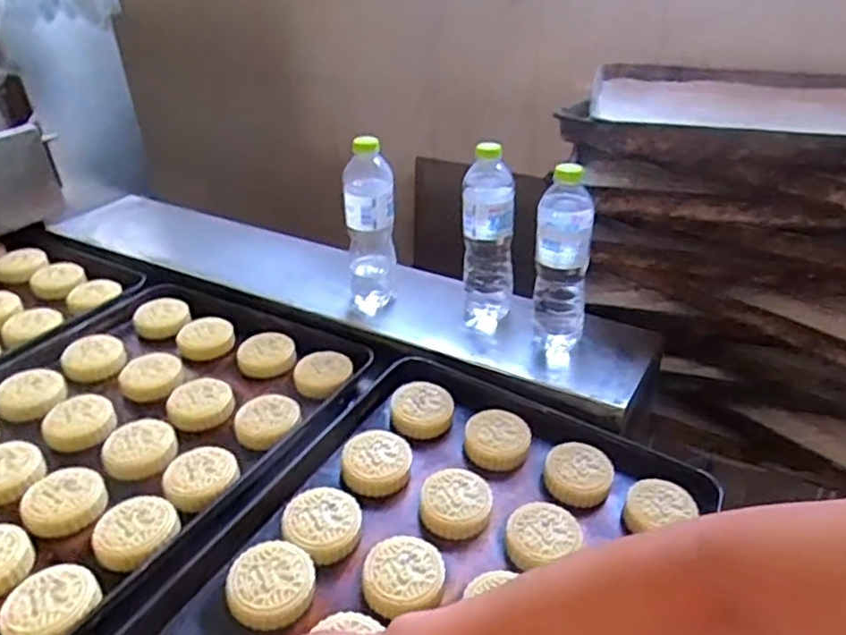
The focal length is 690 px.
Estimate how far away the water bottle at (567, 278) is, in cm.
80.6
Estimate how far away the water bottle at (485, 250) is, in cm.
87.4
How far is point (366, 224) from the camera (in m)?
0.883
